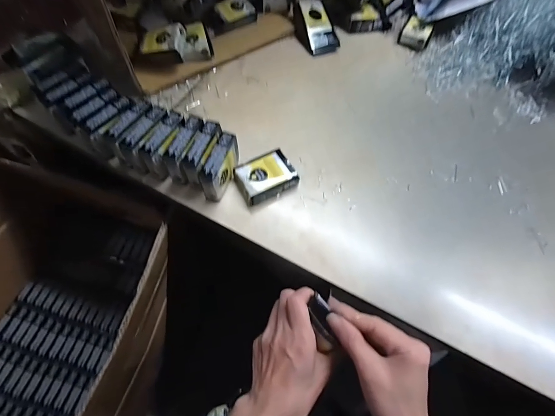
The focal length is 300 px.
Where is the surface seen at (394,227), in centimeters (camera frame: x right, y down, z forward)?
(15.8, 2.6, 41.2)

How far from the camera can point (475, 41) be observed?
1.838 ft

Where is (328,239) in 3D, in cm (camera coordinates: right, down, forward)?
(6.6, 4.0, 39.0)

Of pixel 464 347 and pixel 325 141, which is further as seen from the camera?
pixel 325 141

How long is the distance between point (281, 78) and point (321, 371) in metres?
0.432

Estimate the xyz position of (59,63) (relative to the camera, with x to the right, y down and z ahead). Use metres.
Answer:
(-0.288, -0.191, 0.400)

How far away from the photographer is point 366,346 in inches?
10.83

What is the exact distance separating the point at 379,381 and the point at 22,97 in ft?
1.839

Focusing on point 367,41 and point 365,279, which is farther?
point 367,41

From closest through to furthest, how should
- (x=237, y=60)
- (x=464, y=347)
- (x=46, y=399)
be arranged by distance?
1. (x=464, y=347)
2. (x=237, y=60)
3. (x=46, y=399)

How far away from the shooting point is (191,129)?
14.84 inches

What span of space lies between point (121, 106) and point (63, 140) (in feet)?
0.399

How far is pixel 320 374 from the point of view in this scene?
0.299 metres

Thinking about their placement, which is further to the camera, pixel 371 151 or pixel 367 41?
pixel 367 41

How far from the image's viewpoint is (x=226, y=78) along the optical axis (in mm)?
495

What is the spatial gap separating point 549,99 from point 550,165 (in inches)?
6.45

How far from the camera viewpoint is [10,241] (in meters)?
0.586

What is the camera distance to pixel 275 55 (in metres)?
0.523

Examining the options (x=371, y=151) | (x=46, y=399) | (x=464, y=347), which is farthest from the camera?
(x=46, y=399)

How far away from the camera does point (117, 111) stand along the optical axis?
381 mm

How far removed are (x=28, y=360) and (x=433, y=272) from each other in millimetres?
742

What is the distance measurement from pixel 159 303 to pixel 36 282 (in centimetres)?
35.1

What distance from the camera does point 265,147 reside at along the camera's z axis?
45.0 centimetres
